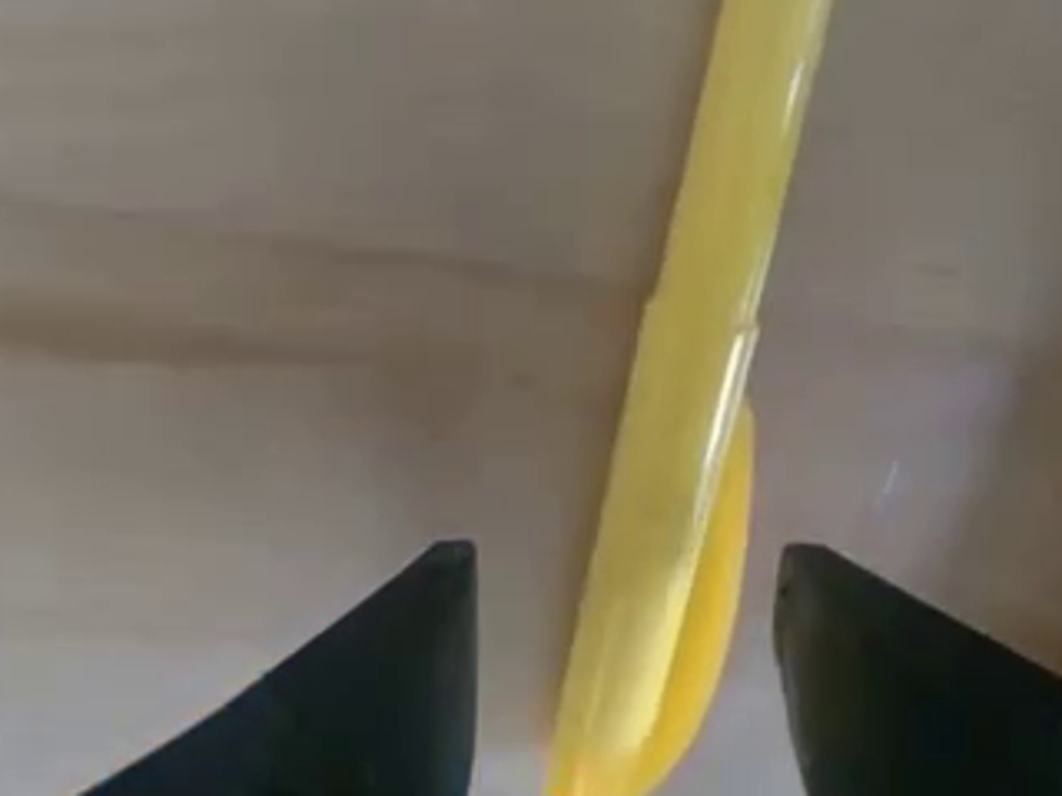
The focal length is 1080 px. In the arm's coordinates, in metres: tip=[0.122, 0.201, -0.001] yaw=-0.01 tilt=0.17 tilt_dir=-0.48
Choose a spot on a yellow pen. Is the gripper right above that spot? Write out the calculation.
Yellow pen: pixel (701, 373)
Going straight down, the gripper lands at: (611, 518)
Gap right in the picture ≈ 0.009 m
Gap up in the picture ≈ 0.018 m
Picture right, in the arm's axes = (cos(yaw), sin(yaw)) = (cos(-0.01), sin(-0.01)) = (1.000, -0.010)
Picture up, in the arm's axes = (-sin(yaw), cos(yaw)) = (0.010, 1.000)
Move = gap right · picture right + gap up · picture up = 0.009 · (1.000, -0.010) + 0.018 · (0.010, 1.000) = (0.009, 0.018) m
Target = tip + move = (0.122, 0.201) + (0.009, 0.018) = (0.131, 0.219) m
Length of the move = √(0.009² + 0.018²) = 0.02012 m
Lined up (within 0.02 m)? 0.02012 ≥ 0.02, so no
